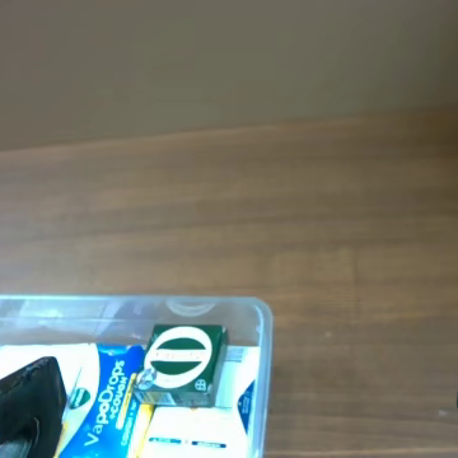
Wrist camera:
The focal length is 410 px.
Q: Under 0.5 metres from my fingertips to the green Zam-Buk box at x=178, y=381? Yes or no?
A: Yes
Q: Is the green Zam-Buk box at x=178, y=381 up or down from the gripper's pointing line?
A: Down
